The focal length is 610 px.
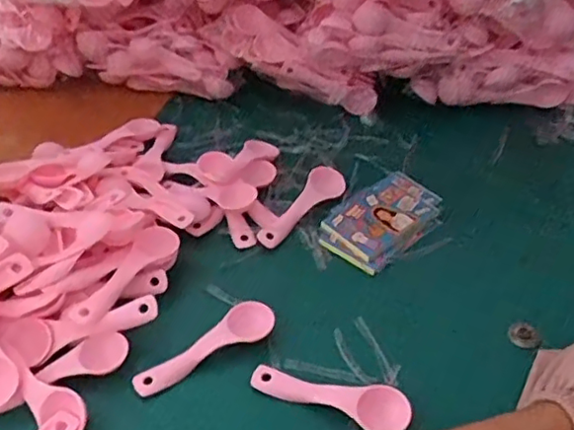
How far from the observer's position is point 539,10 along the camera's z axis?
0.560m

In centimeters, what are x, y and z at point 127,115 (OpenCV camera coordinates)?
(-19.4, -12.1, 74.6)

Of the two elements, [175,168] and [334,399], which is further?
[175,168]

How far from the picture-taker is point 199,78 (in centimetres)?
69.7

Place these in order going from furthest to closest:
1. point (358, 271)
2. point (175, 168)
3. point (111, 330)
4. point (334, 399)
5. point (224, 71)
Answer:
point (224, 71) → point (175, 168) → point (358, 271) → point (111, 330) → point (334, 399)

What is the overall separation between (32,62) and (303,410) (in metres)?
0.534

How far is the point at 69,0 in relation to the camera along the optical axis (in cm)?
63.2

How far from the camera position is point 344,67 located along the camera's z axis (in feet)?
2.119

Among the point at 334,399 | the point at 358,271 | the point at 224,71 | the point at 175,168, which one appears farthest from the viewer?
the point at 224,71

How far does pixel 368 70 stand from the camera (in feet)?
2.098

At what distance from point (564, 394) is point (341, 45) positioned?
1.292 ft

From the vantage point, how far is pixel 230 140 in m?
0.667

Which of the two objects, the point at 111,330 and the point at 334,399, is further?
the point at 111,330

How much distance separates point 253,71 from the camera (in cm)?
68.1

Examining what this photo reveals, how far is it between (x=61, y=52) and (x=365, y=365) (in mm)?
514

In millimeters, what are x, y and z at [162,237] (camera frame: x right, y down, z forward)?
(-105, 19, 517)

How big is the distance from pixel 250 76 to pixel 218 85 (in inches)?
1.58

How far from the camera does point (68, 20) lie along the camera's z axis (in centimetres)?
69.8

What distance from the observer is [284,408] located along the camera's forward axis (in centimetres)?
43.1

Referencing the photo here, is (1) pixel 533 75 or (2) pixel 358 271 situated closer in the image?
(2) pixel 358 271

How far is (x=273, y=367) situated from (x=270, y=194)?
0.634 ft

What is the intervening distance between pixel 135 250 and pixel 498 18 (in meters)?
0.397

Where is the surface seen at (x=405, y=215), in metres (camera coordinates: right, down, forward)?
(0.107, 0.000, 0.552)
